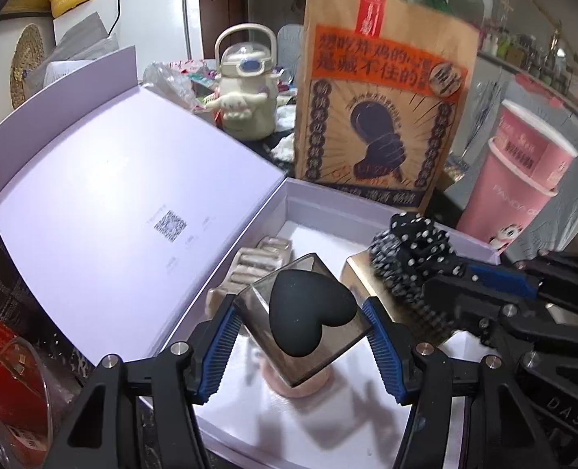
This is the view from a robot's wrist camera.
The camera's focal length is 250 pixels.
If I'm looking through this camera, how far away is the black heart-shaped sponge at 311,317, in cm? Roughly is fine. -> It's roughly 9 cm from the lens.
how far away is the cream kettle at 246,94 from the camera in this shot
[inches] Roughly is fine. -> Roughly 12 in.
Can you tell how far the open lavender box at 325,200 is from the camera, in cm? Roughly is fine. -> Around 23 cm.
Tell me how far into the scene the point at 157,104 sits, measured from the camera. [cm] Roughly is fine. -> Its depth is about 22 cm.
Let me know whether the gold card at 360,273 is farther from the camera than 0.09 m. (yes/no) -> yes
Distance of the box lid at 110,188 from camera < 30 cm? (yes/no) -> yes
